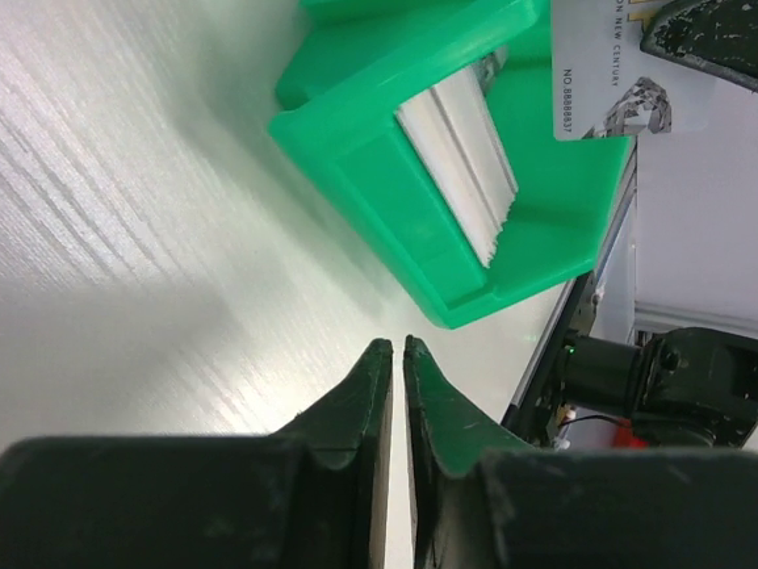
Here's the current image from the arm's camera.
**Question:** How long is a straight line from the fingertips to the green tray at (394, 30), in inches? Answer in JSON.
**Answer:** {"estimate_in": 3.5}

